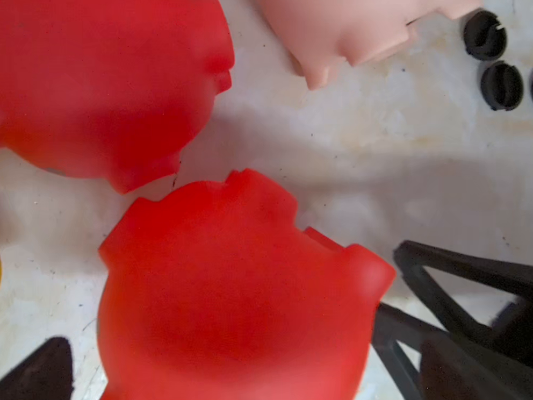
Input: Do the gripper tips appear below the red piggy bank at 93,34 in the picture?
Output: yes
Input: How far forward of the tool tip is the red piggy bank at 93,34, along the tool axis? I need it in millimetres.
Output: 56
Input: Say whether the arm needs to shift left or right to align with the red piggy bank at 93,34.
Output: left
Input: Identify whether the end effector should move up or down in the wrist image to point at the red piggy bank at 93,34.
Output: up
